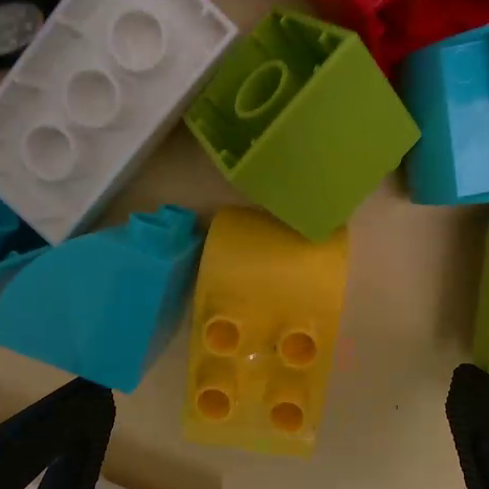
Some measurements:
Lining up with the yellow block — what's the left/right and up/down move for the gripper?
Left 0.004 m, up 0.018 m.

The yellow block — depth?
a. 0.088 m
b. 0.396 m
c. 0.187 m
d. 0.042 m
a

